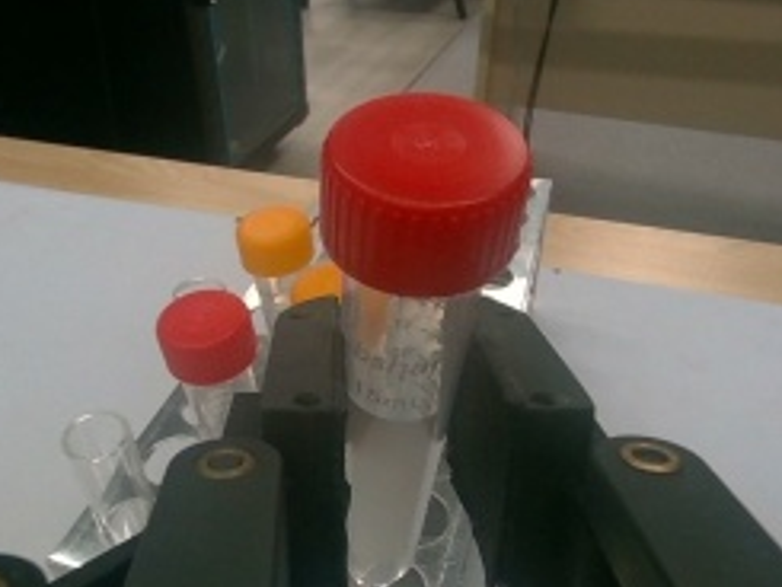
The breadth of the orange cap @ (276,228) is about 1.8 cm.
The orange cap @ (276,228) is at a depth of 18.8 cm.
